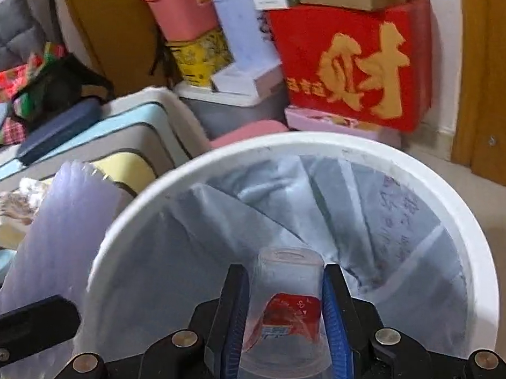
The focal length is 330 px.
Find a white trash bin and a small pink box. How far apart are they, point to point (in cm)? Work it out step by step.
White trash bin: at (426, 253), depth ≈ 19.0 cm
Small pink box: at (304, 119), depth ≈ 92.5 cm
Offset across the image ≈ 25.0 cm
Depth offset = 92.5 - 19.0 = 73.5 cm
Total distance = √(offset across the image² + depth offset²) = √(25.0² + 73.5²) = 77.6 cm
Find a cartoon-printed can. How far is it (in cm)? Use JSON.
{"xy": [200, 57], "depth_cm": 96.9}
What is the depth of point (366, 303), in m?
0.092
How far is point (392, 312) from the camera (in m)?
0.234
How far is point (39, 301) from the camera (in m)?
0.093
